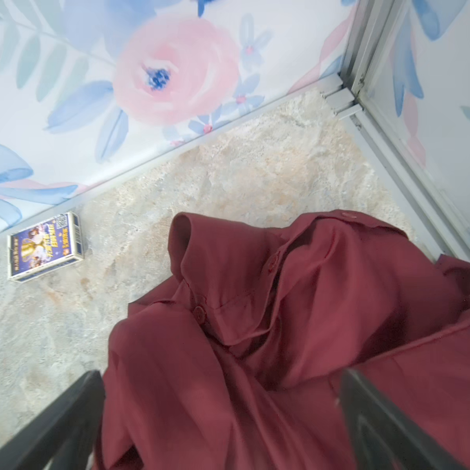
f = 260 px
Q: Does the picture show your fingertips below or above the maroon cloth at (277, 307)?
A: below
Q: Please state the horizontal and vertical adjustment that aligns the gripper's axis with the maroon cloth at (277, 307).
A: right 4 cm / down 5 cm
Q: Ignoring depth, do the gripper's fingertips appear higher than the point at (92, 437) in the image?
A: yes
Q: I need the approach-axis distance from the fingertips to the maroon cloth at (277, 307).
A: about 9 cm
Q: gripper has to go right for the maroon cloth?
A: yes
